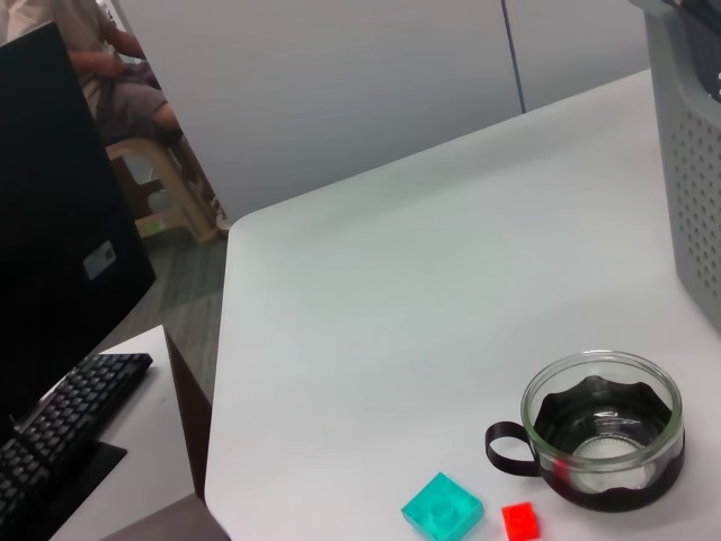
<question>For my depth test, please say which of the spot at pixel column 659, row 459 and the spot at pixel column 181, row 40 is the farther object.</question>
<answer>the spot at pixel column 181, row 40</answer>
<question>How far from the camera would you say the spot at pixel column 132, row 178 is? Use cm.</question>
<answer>245.5 cm</answer>
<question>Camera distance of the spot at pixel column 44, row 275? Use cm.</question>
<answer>75.5 cm</answer>
